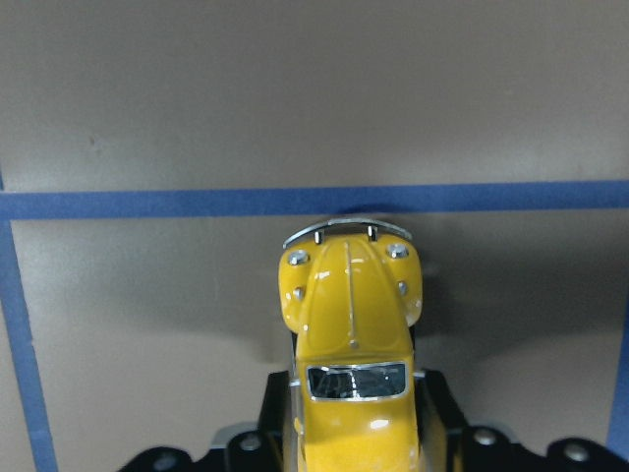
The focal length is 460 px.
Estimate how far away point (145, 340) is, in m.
0.182
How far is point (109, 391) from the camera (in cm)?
18.8
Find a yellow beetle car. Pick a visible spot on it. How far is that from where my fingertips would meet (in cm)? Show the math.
Where the fingertips would meet: pixel (352, 401), depth: about 16.0 cm
Yellow beetle car: pixel (350, 272), depth: about 14.1 cm
Forward = object depth - fingertip depth = 14.1 - 16.0 = -1.9 cm
Right of the fingertips: about -0.2 cm
Down from the fingertips: about -4.7 cm
Straight-line distance = sqrt(forward^2 + right^2 + down^2) = sqrt((-1.9)^2 + (-0.2)^2 + (-4.7)^2) = 5.1 cm
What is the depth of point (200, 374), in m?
0.185
